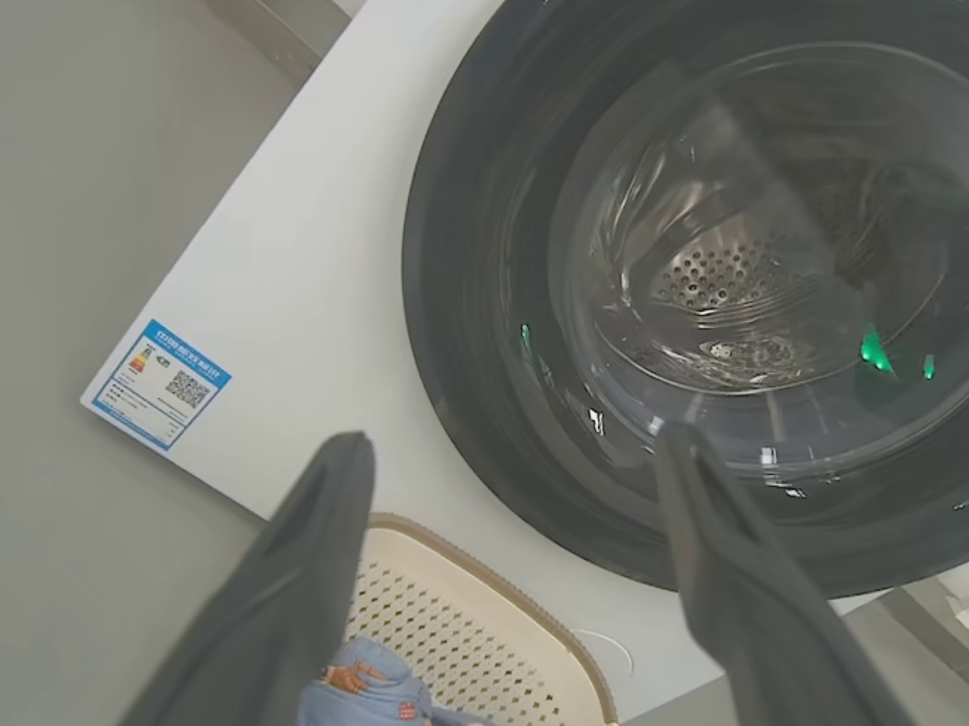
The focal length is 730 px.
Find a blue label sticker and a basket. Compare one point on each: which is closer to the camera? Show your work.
Blue label sticker: pixel (162, 382), depth ≈ 53.5 cm
Basket: pixel (493, 653), depth ≈ 62.9 cm
Depths: 53.5 < 62.9
Closer to the camera: blue label sticker
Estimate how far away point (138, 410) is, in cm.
55.1
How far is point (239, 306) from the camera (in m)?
0.49
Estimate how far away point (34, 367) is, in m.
0.57
